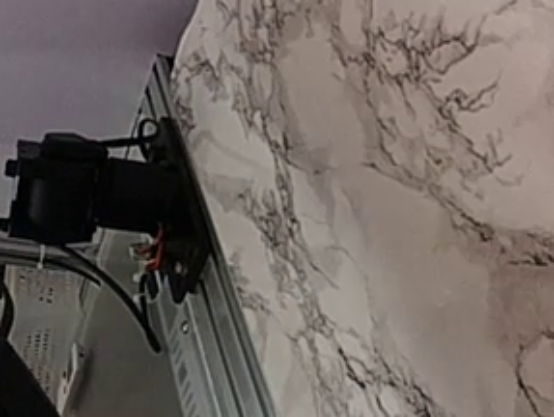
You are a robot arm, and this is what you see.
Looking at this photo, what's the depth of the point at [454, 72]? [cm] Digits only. 27.8
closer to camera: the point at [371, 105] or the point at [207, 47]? point at [371, 105]
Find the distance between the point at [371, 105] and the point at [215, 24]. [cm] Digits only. 28.0
